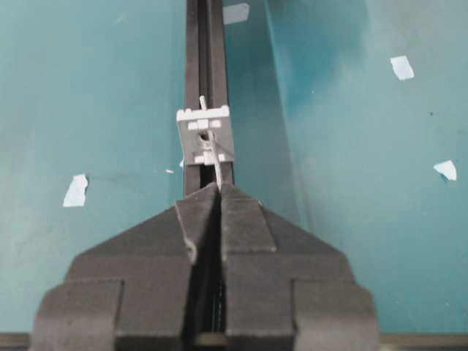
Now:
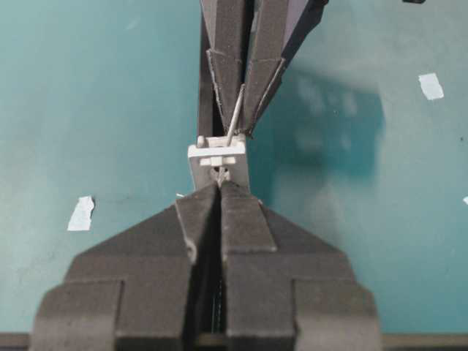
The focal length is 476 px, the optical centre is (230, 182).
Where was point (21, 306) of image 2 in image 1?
[21, 275]
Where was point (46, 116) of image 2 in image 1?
[39, 103]
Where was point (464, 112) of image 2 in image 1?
[433, 90]
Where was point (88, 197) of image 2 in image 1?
[82, 175]
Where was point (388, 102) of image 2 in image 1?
[363, 82]
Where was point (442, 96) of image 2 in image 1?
[412, 76]
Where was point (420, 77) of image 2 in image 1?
[392, 59]
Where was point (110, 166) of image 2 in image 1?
[102, 147]
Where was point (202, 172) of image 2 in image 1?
[191, 137]
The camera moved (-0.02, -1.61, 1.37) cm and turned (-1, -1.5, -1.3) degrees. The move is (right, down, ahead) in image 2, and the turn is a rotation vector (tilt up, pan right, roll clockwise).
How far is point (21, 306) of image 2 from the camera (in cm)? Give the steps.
Same point in image 1: (21, 275)
Lens distortion: small
Corrected for the turn = (21, 275) rotated by (1, 1.5, 1.3) degrees = (34, 261)
Parallax in y = 261 − 306 = -45 px
Pixels from centre = 261 − 182 = 79 px
Depth = (focal length × move down − pixels from centre × move ahead) ÷ parallax = (476 × (-1.61) − 79 × 1.37) ÷ (-45) = (-766.36 − 108.23) ÷ (-45) = -874.59 ÷ (-45) = 19.4 cm
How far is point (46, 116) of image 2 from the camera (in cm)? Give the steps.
Same point in image 1: (39, 103)
Lens distortion: small
Corrected for the turn = (39, 103) rotated by (1, 1.5, 1.3) degrees = (55, 91)
Parallax in y = 91 − 116 = -25 px
Pixels from centre = 91 − 182 = -91 px
Depth = (focal length × move down − pixels from centre × move ahead) ÷ parallax = (476 × (-1.61) − (-91) × 1.37) ÷ (-25) = (-766.36 − (-124.67)) ÷ (-25) = -641.69 ÷ (-25) = 25.7 cm
